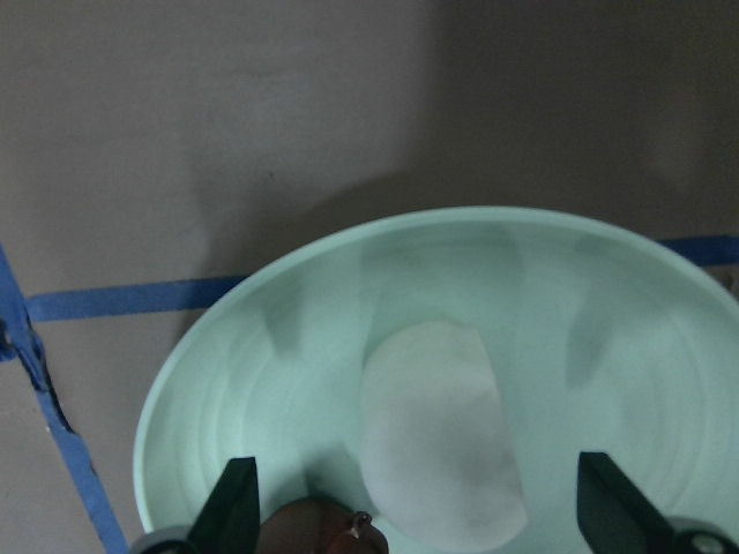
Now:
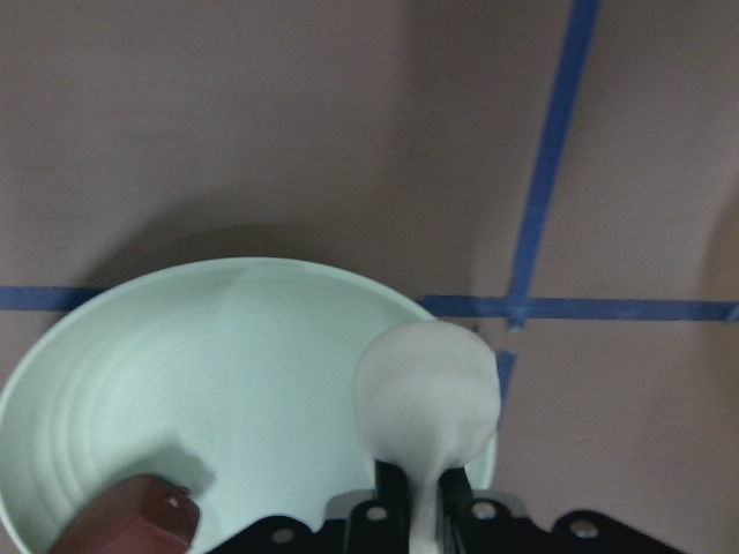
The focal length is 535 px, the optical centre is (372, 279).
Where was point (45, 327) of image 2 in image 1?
[178, 330]
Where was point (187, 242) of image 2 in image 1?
[333, 203]
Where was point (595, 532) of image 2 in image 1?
on the gripper
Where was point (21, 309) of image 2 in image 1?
[147, 313]
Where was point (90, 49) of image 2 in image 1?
out of view
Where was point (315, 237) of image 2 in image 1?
[501, 171]
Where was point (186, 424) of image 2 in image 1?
[352, 432]
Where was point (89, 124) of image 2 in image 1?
[196, 59]
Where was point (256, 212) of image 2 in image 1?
[419, 149]
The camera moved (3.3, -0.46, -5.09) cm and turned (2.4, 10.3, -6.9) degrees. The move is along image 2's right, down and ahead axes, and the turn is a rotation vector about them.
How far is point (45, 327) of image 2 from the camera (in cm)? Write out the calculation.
Same point in image 1: (178, 330)
Lens distortion: small
Corrected for the turn = (178, 330) rotated by (-2.4, -10.3, 6.9) degrees = (52, 326)
Shift in x = 52 - 45 = 7 px, too small to triangulate
Depth ≈ 20.7 cm
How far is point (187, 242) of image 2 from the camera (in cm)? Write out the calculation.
Same point in image 1: (333, 203)
Lens distortion: small
Corrected for the turn = (333, 203) rotated by (-2.4, -10.3, 6.9) degrees = (243, 214)
Shift in x = 243 - 187 = 56 px
Pixels from centre = 243 - 372 = -129 px
Depth = (focal length * move right - pixels from centre * move ahead) / shift = (535 * 3.3 - (-129) * (-5.09)) / 56 = (1765.5 - 656.61) / 56 = 1108.89 / 56 = 19.8 cm
